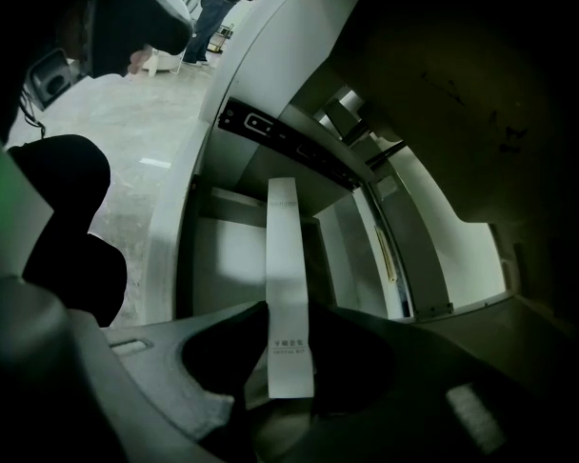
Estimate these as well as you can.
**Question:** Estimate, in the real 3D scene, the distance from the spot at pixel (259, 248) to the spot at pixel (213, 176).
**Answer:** about 0.124 metres

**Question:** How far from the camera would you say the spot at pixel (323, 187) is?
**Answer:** about 0.214 metres

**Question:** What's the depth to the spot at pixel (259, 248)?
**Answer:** about 0.226 metres

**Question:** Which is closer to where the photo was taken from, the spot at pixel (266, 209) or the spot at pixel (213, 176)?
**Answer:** the spot at pixel (213, 176)

